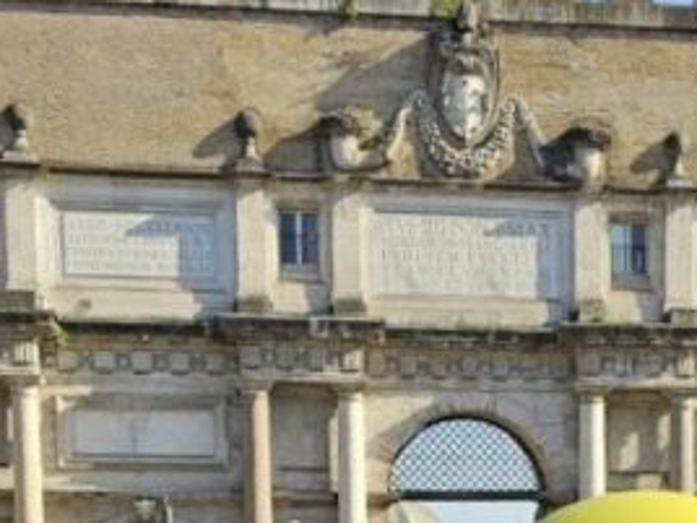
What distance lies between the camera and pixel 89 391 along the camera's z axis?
25.9 m

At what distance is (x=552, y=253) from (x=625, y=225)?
166 cm

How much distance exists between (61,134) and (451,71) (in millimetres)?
7832

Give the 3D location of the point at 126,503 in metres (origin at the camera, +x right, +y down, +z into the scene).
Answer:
(-4.33, 4.79, 25.67)

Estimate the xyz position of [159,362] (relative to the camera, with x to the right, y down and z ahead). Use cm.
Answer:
(-368, 204, 2594)

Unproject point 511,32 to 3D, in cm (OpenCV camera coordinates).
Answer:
(340, -477, 2661)

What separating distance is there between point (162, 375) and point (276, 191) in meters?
4.32

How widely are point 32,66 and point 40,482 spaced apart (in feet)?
26.9

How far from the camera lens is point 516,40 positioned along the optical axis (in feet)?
87.4

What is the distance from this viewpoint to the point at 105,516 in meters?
25.7

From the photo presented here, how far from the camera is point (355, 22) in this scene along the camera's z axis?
2664 centimetres

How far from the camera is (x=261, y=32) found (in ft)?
87.6

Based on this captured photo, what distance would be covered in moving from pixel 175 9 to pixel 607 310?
10.6 m

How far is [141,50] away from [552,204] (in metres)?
8.79

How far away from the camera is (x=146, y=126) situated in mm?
26563

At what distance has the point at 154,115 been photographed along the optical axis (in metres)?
26.6

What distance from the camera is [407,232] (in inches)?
1029

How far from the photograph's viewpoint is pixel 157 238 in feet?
86.1
